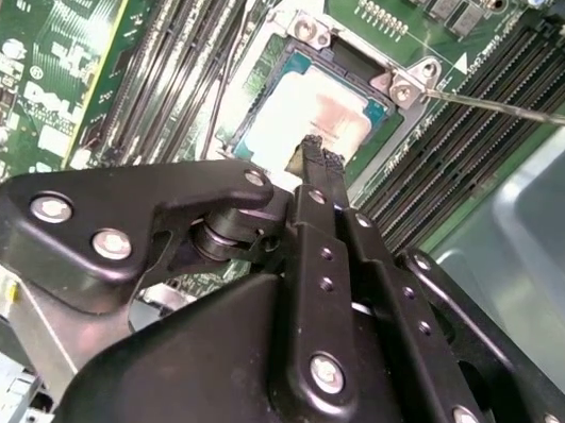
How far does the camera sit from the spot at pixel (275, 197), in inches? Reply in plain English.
The distance between the lens and the spot at pixel (275, 197) is 4.7 in.
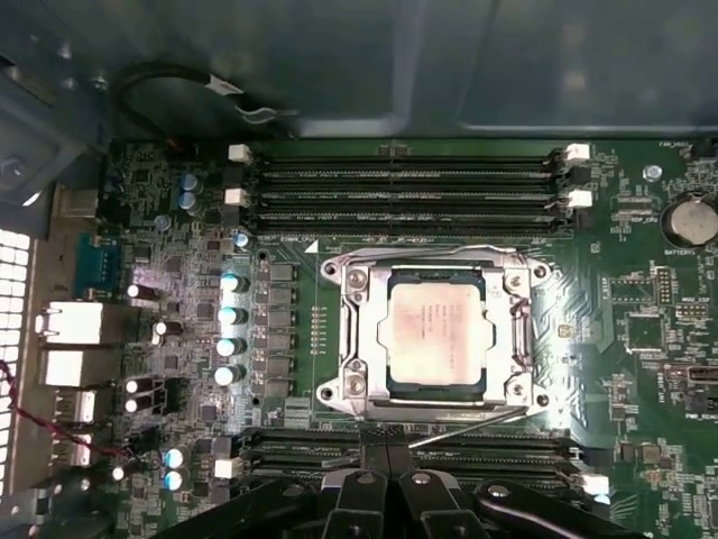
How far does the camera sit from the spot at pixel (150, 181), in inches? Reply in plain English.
The distance between the lens and the spot at pixel (150, 181) is 8.5 in.
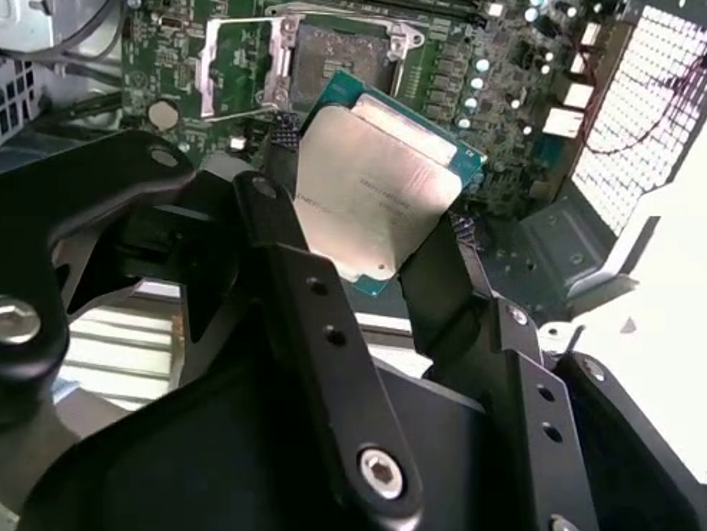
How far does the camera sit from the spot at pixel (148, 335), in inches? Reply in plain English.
The distance between the lens and the spot at pixel (148, 335) is 20.8 in.
